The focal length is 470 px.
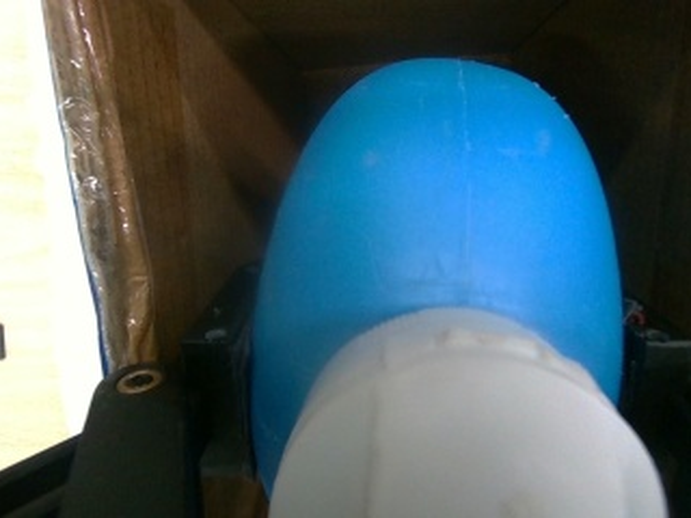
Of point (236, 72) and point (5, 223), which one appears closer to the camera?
point (236, 72)

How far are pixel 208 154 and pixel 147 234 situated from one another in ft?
0.11

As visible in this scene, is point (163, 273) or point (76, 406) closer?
point (163, 273)

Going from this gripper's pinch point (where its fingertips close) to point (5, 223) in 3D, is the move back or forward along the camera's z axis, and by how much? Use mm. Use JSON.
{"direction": "forward", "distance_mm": 150}

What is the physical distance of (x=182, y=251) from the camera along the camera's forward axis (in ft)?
0.26

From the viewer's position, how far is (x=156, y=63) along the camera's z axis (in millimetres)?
81

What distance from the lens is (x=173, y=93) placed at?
0.287 feet

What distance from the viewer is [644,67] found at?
0.318 feet

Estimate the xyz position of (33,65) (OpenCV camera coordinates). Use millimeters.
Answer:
(-157, -98, 243)

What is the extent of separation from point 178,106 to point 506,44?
0.481ft

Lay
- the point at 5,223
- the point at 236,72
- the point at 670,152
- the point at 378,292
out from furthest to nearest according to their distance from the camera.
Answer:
the point at 5,223 → the point at 236,72 → the point at 670,152 → the point at 378,292

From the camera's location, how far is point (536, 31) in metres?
0.17

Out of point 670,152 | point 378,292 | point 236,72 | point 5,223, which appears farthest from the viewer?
point 5,223

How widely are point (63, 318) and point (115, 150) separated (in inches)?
9.47

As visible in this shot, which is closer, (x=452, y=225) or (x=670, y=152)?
(x=452, y=225)

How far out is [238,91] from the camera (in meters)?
0.12

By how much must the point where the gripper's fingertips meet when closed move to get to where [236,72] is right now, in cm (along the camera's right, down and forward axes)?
(-4.3, -5.5, 0.7)

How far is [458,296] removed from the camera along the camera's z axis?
62 mm

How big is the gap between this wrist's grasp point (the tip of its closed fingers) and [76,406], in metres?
0.25

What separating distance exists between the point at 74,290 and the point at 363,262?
245 mm

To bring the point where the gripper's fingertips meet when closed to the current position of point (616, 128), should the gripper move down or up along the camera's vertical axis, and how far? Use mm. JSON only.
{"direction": "up", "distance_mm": 39}

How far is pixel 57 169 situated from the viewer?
0.25 metres

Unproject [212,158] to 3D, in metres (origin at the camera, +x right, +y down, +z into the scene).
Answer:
(-0.029, -0.022, 0.106)

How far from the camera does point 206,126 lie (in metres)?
0.10

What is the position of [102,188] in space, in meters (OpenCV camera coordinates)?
(-0.033, -0.010, 0.066)

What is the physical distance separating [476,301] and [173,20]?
74mm
